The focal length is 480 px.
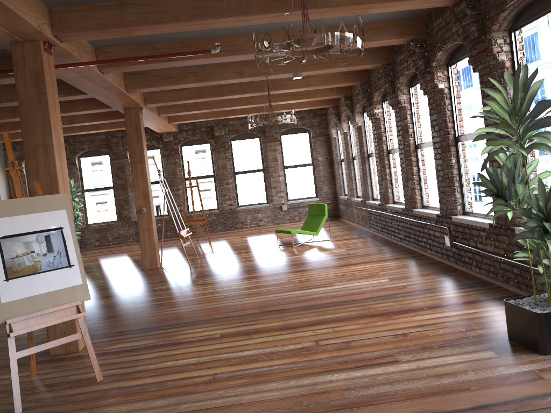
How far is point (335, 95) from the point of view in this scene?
35.3 ft

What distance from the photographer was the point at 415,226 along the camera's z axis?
777 centimetres

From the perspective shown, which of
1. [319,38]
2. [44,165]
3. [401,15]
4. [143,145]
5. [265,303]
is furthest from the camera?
[143,145]

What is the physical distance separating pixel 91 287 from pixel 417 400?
634 centimetres

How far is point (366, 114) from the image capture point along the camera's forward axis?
9722mm

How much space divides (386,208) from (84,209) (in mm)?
8955

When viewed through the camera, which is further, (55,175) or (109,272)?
(109,272)

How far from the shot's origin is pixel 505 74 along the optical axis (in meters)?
3.51

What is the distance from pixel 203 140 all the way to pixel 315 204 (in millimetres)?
5058

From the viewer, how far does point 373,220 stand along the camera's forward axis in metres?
10.4

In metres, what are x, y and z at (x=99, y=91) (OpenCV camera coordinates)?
(-2.68, -1.41, 7.24)

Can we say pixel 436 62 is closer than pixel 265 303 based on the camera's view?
No

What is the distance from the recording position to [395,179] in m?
9.05

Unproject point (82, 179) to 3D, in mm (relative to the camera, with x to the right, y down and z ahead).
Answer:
(-5614, -134, 13834)

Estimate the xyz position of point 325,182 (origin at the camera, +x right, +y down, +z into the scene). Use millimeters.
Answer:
(1481, -73, 14181)

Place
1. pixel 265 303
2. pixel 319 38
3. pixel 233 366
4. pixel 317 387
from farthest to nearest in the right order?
1. pixel 265 303
2. pixel 233 366
3. pixel 317 387
4. pixel 319 38

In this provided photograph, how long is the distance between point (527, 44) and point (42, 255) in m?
4.83

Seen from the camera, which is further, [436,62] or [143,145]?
[143,145]

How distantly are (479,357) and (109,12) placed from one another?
4466 millimetres

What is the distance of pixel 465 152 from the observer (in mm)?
6109

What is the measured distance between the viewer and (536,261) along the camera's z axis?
12.6ft

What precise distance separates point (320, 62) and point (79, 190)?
1101cm

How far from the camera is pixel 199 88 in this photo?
9104 mm
